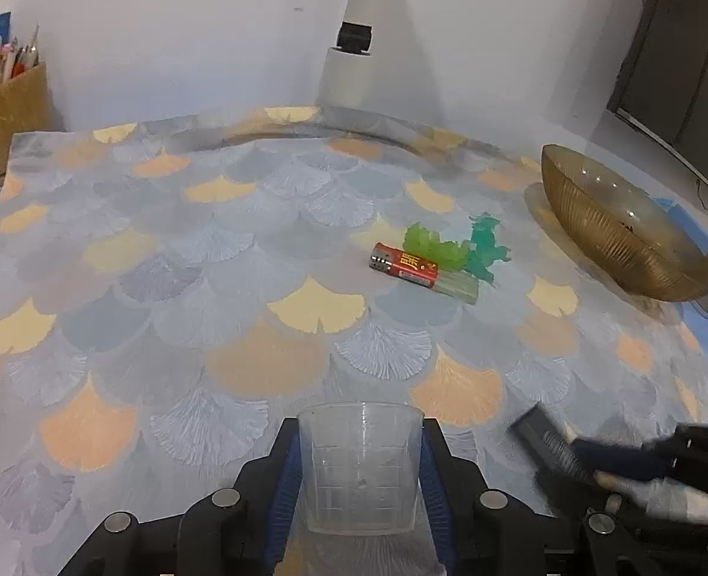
How far back from the lens is the spot at (x=74, y=301) (inches)? Number only.
Answer: 7.0
Which one is less deep in the scene, the spot at (x=106, y=105) or the spot at (x=578, y=447)?
Answer: spot at (x=578, y=447)
The spot at (x=257, y=82): how much farther than the spot at (x=141, y=242) (inches)? Number only.
Answer: 6.1
How far back from the lens is the spot at (x=435, y=305) (inches)? Number only.
Answer: 9.2
